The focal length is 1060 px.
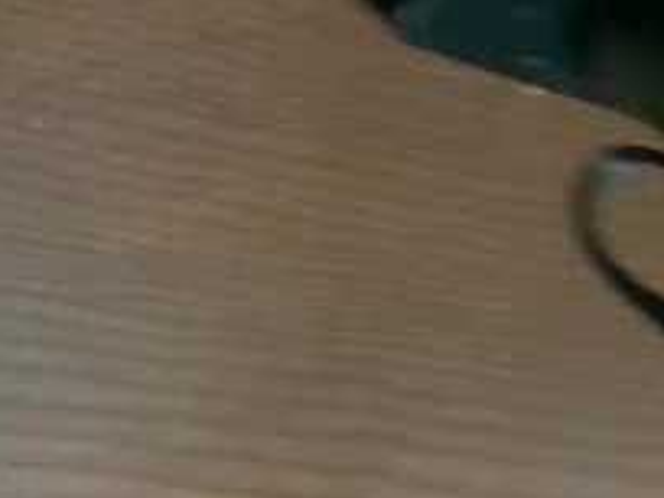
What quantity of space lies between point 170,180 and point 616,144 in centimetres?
14.6

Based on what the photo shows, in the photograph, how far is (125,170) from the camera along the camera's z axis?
0.251 meters

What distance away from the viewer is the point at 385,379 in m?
0.313

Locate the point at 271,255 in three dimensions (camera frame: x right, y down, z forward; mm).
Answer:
(-17, 2, 281)

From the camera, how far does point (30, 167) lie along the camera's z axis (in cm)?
23.7

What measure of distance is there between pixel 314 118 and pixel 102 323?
0.246 ft

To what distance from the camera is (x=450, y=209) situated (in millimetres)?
311

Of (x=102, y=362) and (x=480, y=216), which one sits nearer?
(x=102, y=362)

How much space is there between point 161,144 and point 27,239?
40 mm

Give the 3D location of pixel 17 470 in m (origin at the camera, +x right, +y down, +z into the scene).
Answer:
(-0.078, 0.055, 0.252)

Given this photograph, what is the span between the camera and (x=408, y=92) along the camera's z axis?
11.55 inches

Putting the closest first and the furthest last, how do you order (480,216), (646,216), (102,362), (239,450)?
(102,362), (239,450), (480,216), (646,216)

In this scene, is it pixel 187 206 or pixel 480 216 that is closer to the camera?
pixel 187 206

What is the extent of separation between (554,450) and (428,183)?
111 millimetres

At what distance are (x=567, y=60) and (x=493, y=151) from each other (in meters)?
0.141

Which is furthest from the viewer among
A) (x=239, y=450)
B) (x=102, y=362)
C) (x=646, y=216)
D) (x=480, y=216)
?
(x=646, y=216)

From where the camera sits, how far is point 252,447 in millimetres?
292

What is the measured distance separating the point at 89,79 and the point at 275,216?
0.205 feet

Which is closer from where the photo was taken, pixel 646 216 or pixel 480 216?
pixel 480 216

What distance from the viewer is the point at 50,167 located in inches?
9.45

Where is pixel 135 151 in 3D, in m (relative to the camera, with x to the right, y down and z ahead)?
(-0.047, -0.023, 0.252)

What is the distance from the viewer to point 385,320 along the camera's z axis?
308 mm

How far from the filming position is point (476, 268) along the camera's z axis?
0.322 metres
